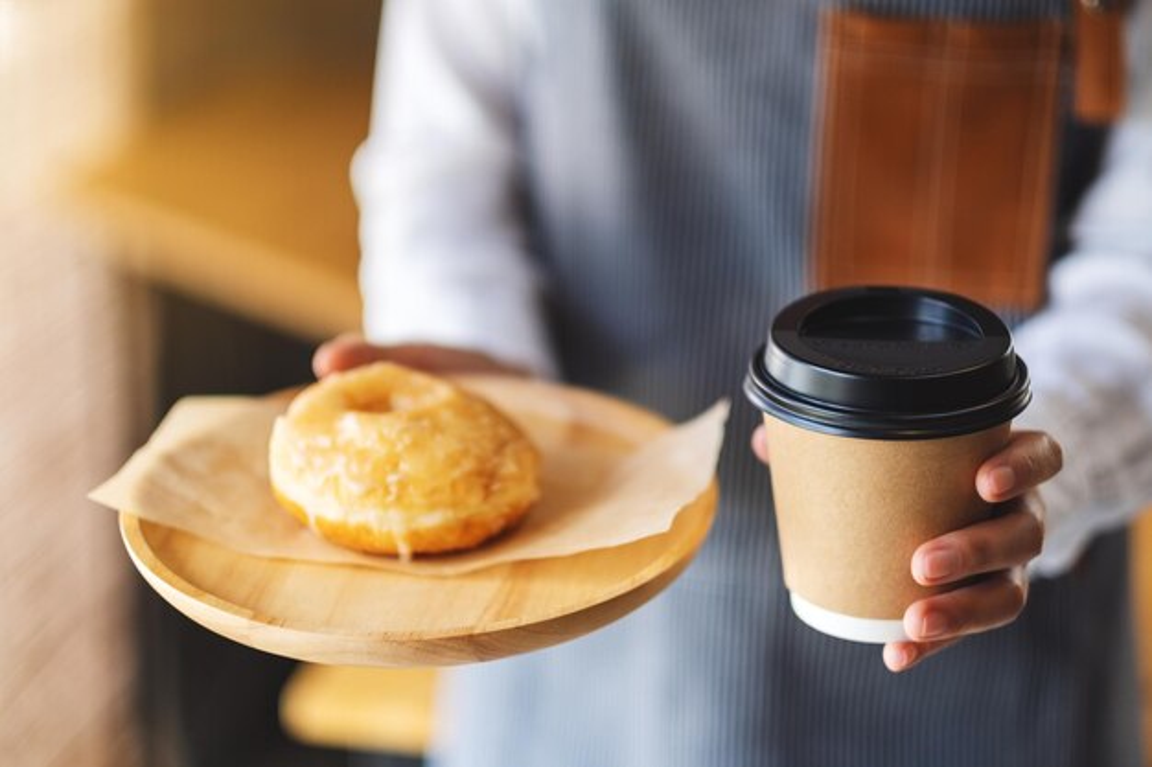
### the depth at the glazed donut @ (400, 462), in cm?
Estimated at 80.3 cm.

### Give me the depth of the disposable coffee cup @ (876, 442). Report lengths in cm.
67.8 cm, roughly.

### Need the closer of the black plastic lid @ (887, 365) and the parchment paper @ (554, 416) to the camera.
Pretty sure it's the black plastic lid.

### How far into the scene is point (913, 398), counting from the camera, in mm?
It's 670 mm away.

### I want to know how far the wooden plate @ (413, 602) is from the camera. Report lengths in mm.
It's about 749 mm away.

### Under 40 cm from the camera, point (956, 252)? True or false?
False.

